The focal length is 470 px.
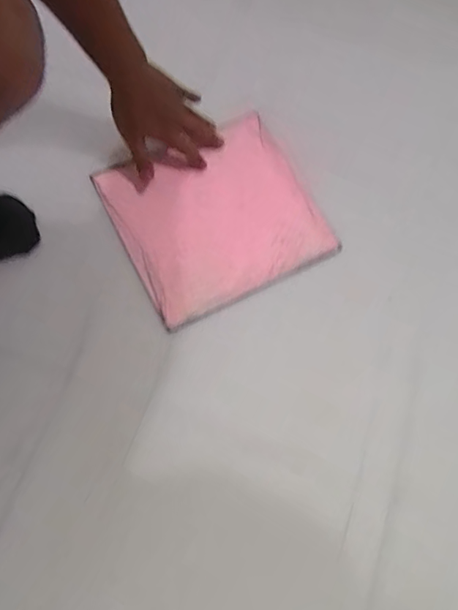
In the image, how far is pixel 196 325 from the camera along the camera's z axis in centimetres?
57.7

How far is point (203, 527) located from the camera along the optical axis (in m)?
0.492

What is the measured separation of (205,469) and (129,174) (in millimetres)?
380

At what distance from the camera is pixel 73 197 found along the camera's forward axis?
606mm

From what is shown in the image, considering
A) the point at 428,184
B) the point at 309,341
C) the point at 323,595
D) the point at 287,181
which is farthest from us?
the point at 428,184

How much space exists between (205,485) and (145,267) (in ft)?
0.881

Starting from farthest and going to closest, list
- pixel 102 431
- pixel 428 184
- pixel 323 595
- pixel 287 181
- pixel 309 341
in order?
pixel 428 184, pixel 287 181, pixel 309 341, pixel 102 431, pixel 323 595

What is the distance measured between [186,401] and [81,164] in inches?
13.18

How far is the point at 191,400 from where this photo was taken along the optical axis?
542 mm

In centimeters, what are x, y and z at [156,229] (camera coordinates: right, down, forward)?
(-9.3, -9.8, 60.8)

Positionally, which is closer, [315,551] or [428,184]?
[315,551]

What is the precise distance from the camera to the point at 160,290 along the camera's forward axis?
0.585 meters

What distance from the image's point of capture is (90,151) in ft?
2.017

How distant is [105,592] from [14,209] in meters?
0.450

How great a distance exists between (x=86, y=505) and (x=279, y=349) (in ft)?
0.901

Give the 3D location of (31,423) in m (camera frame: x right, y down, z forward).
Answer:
(-0.217, 0.130, 0.516)

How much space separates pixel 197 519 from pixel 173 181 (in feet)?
1.369

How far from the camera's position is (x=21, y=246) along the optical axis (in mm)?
587

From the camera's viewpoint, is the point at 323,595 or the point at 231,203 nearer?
the point at 323,595

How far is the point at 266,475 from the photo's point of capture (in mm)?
513

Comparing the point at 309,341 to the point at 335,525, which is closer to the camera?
the point at 335,525

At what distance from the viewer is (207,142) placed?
2.107ft

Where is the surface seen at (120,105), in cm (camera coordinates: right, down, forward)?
(-12.3, -22.6, 53.4)
